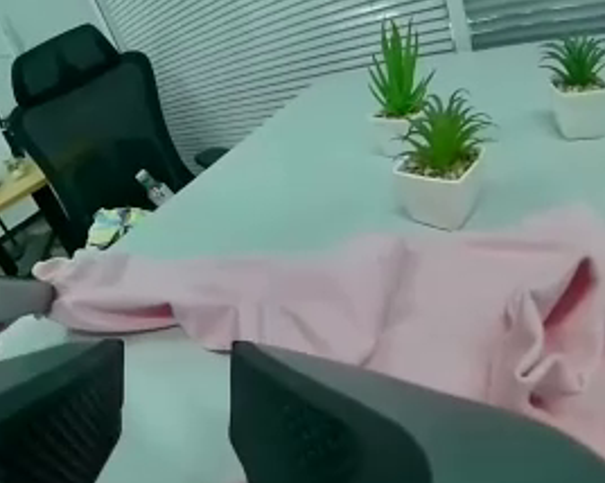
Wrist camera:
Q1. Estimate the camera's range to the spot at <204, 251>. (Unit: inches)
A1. 13 in

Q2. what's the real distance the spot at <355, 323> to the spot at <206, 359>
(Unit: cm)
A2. 10 cm

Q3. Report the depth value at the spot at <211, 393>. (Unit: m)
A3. 0.20 m

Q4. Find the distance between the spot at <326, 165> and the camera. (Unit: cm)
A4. 39 cm

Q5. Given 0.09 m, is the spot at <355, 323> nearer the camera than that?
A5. No

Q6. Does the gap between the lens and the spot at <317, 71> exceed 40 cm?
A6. Yes

